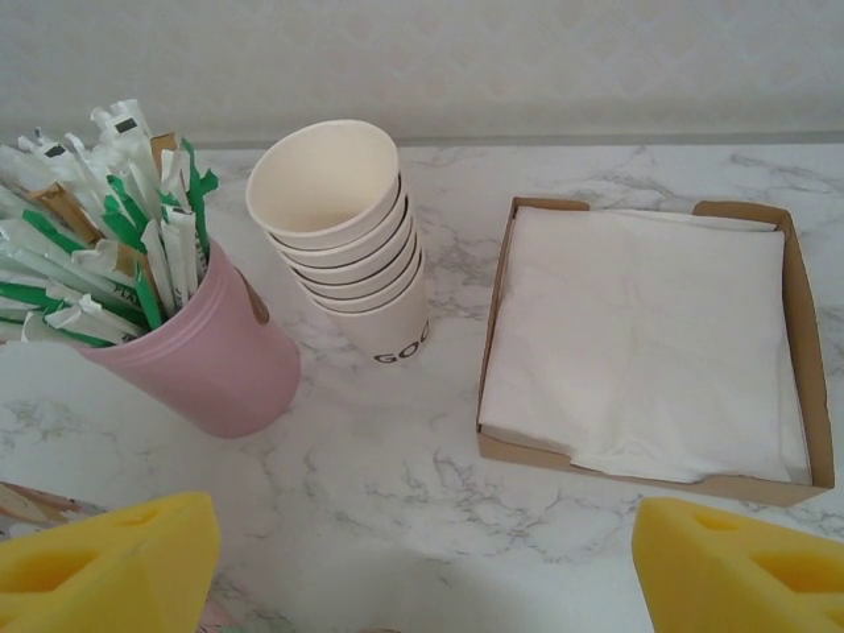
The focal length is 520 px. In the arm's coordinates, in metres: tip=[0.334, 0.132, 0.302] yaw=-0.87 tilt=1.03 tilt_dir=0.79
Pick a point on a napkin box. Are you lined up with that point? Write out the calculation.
Napkin box: at (496, 445)
Spot straight below the gripper: (493, 614)
Offset right in the picture ≈ 0.010 m
Offset up in the picture ≈ 0.096 m
Picture right, in the arm's axes = (cos(yaw), sin(yaw)) = (cos(-0.87), sin(-0.87)) = (0.645, -0.764)
Picture up, in the arm's axes = (-sin(yaw), cos(yaw)) = (0.764, 0.645)
Move = offset right · picture right + offset up · picture up = 0.010 · (0.645, -0.764) + 0.096 · (0.764, 0.645) = (0.080, 0.054) m
Target = tip + move = (0.334, 0.132) + (0.080, 0.054) = (0.414, 0.186) m
Length of the move = √(0.080² + 0.054²) = 0.097 m
Lined up (within 0.02 m)? 0.097 ≥ 0.02, so no
